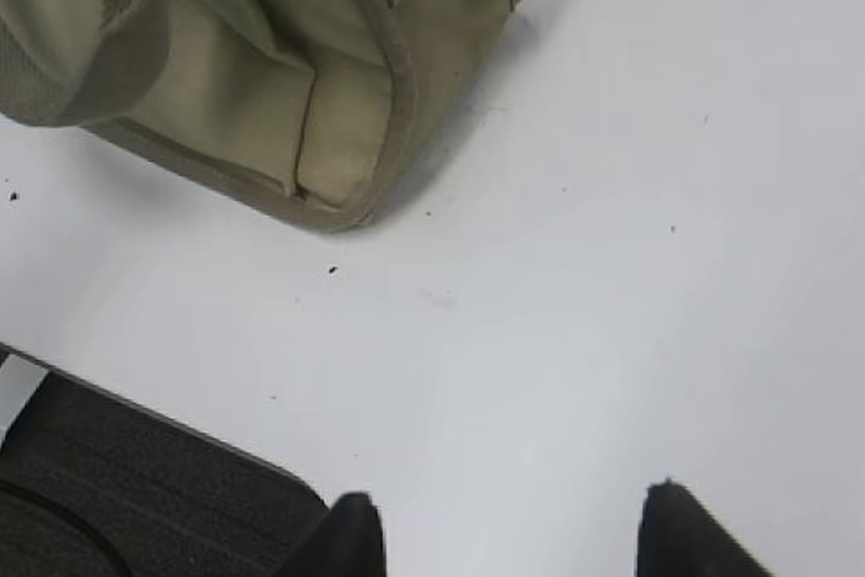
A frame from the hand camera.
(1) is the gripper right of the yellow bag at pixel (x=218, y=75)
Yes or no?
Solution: Yes
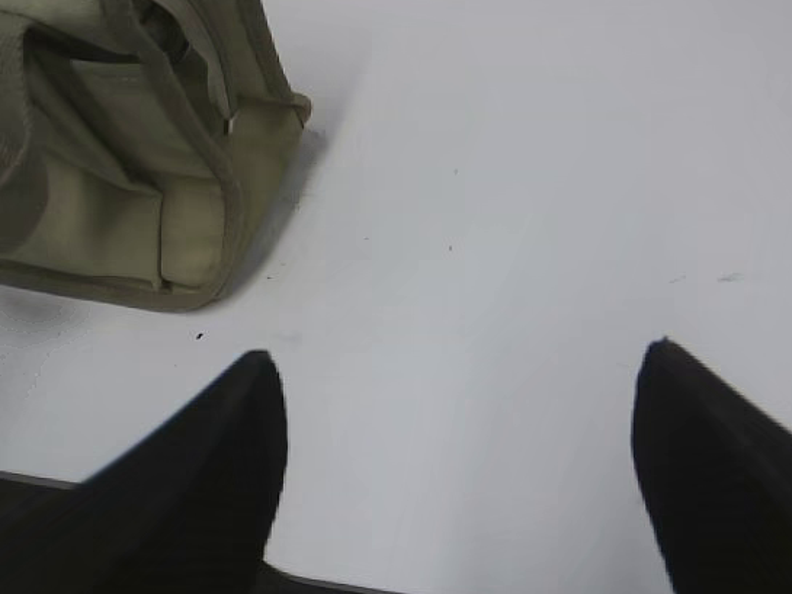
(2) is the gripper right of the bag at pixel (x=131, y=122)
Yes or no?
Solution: Yes
